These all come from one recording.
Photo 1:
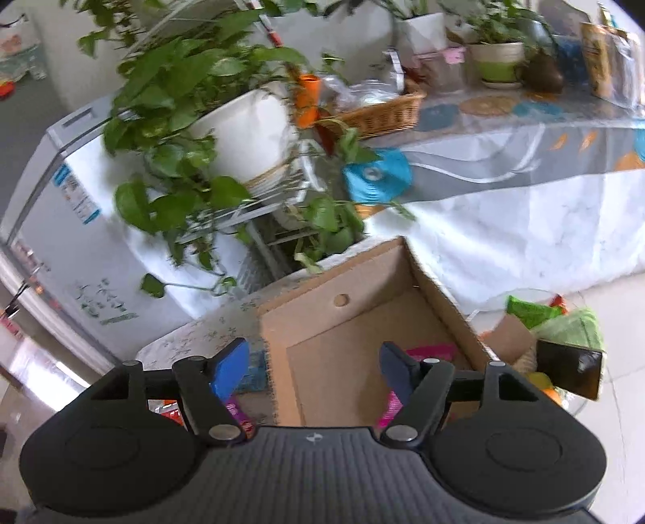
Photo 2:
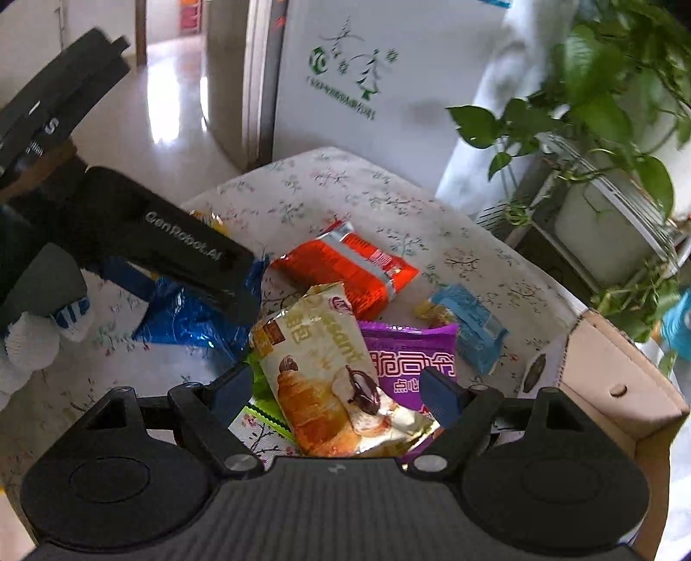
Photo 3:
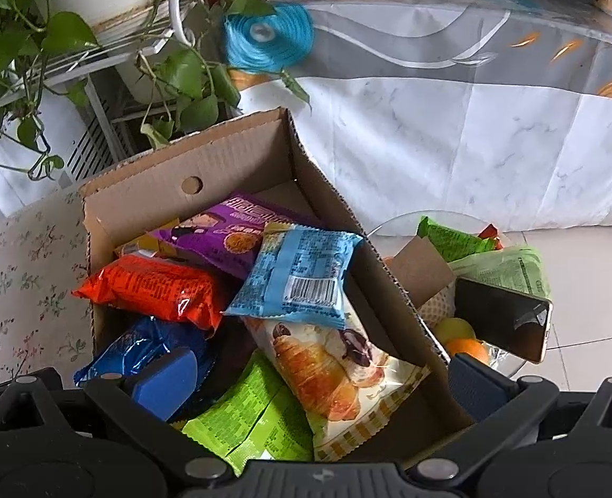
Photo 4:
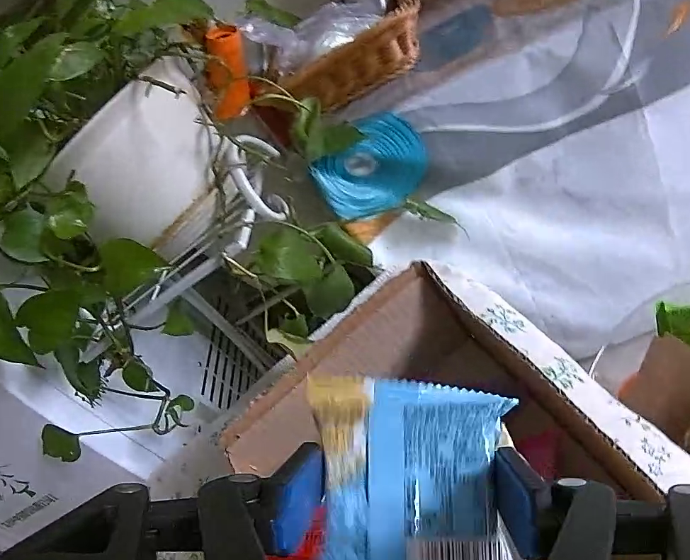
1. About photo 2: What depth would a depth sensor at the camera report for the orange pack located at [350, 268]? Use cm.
I'd say 25.1 cm.
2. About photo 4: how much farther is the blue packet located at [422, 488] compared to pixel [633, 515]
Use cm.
My estimate is 4.1 cm.
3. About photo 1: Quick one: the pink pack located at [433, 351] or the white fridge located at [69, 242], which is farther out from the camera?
The white fridge, I'd say.
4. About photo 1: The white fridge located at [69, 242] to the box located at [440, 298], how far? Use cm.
62.1 cm
